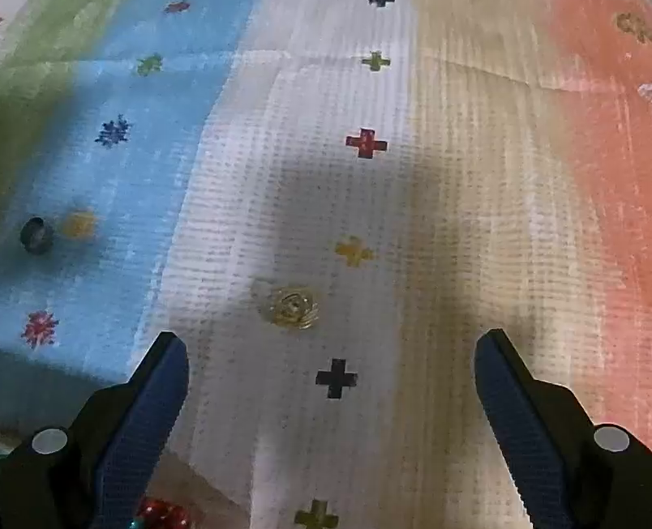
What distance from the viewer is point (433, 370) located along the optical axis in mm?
193

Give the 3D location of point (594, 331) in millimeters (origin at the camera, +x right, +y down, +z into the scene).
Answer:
(117, 32, 195)

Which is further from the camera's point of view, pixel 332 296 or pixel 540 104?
pixel 540 104

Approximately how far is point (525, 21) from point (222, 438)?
0.983 ft

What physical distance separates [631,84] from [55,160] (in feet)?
1.154

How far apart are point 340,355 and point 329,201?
0.073 meters

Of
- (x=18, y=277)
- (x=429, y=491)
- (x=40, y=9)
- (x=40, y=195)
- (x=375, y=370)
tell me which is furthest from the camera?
(x=40, y=9)

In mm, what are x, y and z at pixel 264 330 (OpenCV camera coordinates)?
(-25, 28, 206)

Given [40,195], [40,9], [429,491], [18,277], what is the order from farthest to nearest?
[40,9] → [40,195] → [18,277] → [429,491]

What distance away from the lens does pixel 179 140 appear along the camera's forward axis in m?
0.250

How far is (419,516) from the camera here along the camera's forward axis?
6.57 inches

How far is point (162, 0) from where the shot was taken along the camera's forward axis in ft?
1.024

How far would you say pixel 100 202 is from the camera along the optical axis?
24.0 cm

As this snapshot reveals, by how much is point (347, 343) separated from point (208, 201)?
95 mm

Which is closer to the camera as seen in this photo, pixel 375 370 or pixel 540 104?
pixel 375 370

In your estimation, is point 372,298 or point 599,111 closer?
point 372,298

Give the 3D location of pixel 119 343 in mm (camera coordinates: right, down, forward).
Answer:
(-91, 36, 207)

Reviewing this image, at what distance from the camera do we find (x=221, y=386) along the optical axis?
7.75 inches

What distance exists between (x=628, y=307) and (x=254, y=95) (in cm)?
22.1

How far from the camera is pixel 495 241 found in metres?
0.216

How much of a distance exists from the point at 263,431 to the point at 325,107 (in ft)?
0.536

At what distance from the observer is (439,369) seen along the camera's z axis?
192 mm

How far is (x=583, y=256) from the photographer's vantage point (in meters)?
0.209
